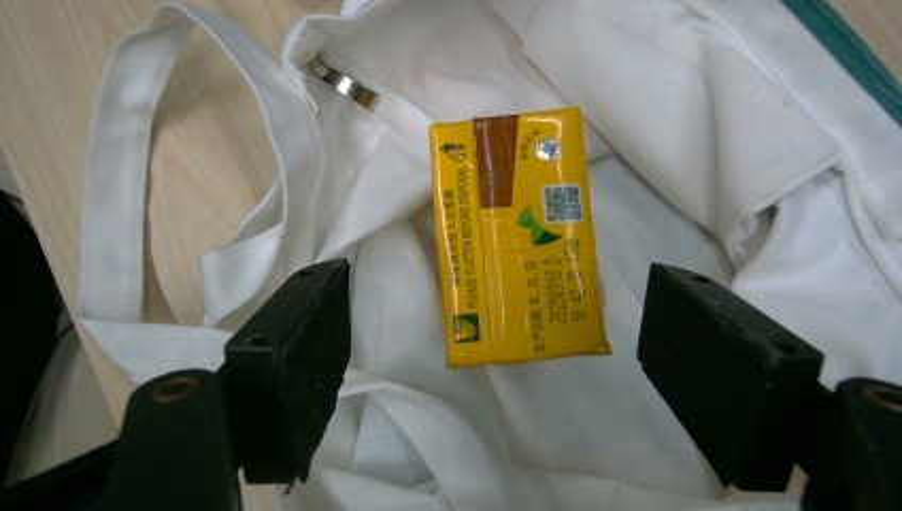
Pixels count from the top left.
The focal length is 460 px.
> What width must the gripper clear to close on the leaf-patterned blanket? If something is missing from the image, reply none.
none
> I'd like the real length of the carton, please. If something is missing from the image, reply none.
62 mm
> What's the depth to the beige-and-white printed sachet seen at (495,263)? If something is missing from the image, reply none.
none
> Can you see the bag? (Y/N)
Y
